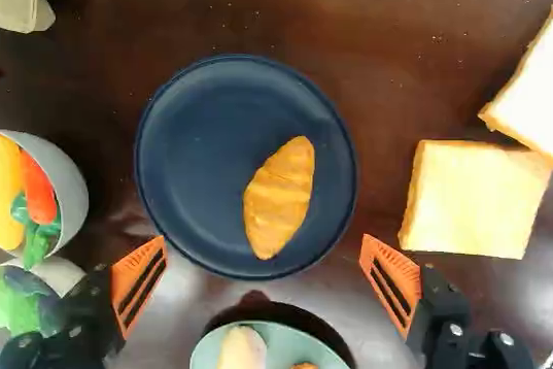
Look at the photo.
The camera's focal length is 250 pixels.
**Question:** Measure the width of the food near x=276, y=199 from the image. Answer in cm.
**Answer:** About 6.6 cm.

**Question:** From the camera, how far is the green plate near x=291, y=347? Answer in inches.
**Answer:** Its depth is about 13.5 in.

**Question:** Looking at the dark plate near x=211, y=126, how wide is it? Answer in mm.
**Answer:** Looks like 253 mm.

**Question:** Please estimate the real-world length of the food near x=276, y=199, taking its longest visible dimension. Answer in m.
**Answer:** close to 0.122 m

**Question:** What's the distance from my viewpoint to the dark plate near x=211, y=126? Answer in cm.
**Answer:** I'd say 27.5 cm.

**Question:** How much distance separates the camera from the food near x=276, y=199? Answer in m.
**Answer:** About 0.243 m.

